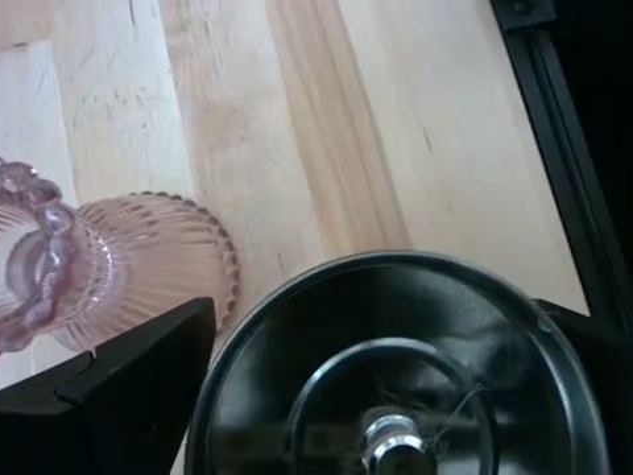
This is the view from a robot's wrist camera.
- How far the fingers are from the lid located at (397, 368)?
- 3 centimetres
